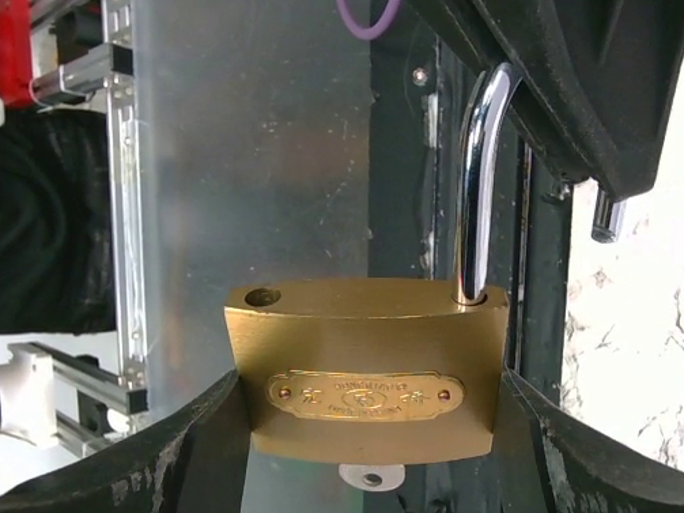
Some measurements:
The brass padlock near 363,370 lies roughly 0.024m from the fingertips.
